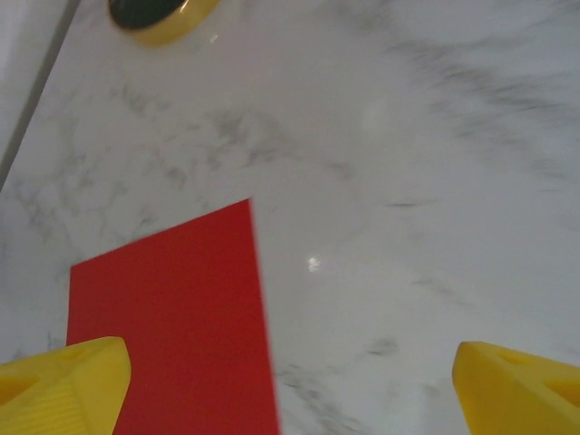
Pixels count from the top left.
* **estimated depth of the surface at x=140, y=319:** 25.7 cm.
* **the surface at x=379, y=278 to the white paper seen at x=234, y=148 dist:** No white paper in this image.
